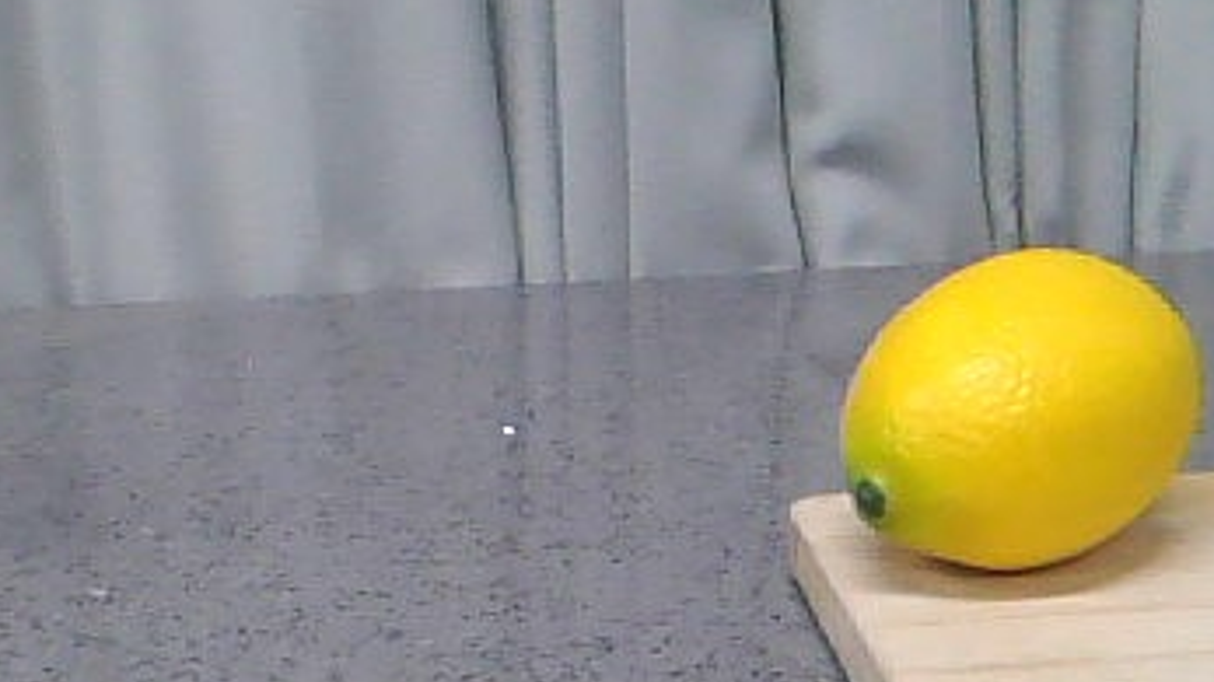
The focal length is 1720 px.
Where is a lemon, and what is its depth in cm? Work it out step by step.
Pixel: (1019, 407)
Opposite edges: (844, 409), (1198, 409)
Size in pixels = 1198 - 844 = 354 px
True size ~ 7.5 cm
Distance = focal length * true size / size in pixels = 1720 * 7.5 / 354 = 36.4 cm
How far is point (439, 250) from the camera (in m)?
0.725
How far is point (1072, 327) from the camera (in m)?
0.359
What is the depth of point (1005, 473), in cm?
35.1
